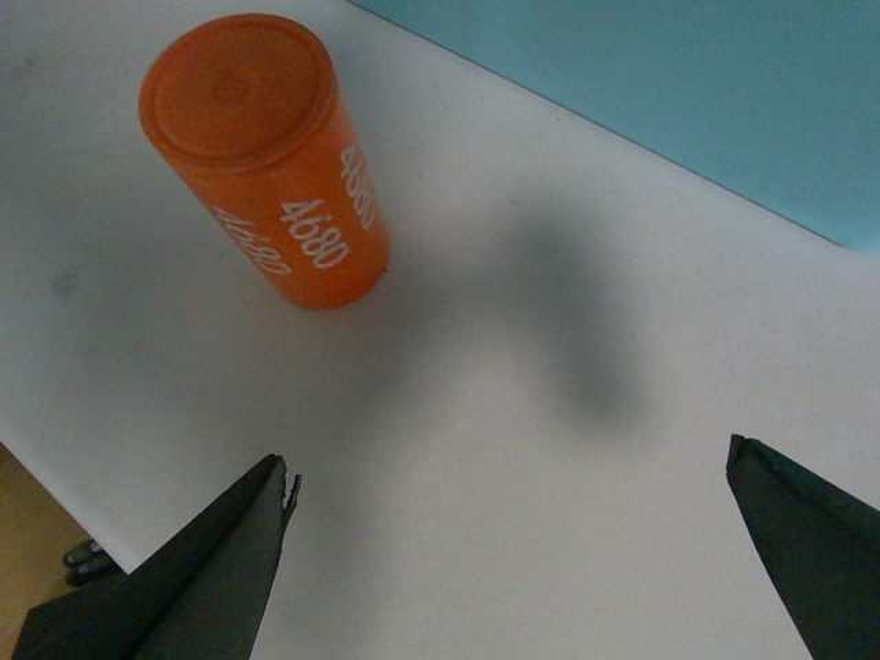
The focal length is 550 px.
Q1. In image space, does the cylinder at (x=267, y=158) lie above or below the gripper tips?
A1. Above.

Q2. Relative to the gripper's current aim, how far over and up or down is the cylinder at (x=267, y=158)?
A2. Left: 4.6 centimeters / up: 4.4 centimeters.

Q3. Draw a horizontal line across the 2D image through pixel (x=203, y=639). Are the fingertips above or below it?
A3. Above.

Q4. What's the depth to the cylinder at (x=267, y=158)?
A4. 11.9 centimeters.

